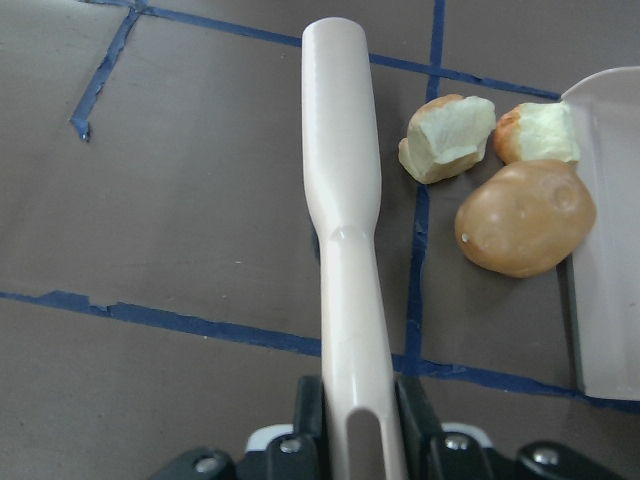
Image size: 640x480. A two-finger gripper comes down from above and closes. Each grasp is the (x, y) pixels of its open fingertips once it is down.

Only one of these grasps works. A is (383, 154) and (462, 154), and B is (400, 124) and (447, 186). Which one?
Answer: B

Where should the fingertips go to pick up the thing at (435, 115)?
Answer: [[414, 109], [466, 181]]

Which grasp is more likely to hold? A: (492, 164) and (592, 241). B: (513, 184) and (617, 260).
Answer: A

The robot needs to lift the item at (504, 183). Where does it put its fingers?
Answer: [[469, 177], [570, 276]]

